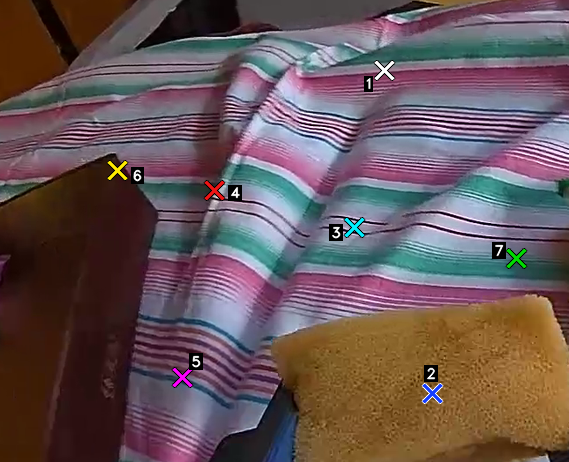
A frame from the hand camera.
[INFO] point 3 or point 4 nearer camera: Point 3.
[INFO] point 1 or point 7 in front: Point 7.
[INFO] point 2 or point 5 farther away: Point 5.
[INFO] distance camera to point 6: 324 mm.
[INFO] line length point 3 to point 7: 87 mm.
